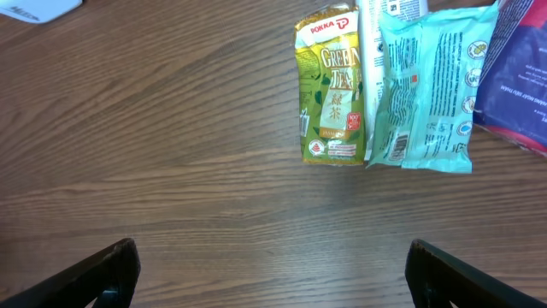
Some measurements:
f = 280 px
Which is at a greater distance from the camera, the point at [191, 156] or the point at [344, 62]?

The point at [191, 156].

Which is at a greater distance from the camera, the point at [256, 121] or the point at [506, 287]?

The point at [256, 121].

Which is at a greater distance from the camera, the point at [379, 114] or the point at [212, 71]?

The point at [212, 71].

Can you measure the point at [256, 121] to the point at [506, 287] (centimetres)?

26 cm.

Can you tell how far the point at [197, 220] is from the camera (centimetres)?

36 cm.

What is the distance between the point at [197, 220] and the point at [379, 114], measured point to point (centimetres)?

25 cm.

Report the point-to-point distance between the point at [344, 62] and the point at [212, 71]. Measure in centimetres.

15 cm.

